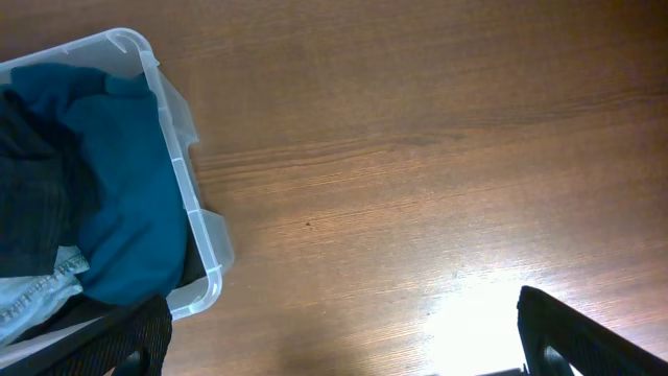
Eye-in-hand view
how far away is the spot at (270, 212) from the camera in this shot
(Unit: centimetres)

44.4 cm.

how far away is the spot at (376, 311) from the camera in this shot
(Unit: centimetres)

43.7 cm.

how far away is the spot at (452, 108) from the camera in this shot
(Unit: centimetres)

46.0 cm.

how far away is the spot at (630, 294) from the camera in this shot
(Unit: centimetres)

44.5 cm.

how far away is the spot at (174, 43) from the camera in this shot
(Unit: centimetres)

46.1 cm.

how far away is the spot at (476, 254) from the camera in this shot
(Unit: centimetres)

44.5 cm.

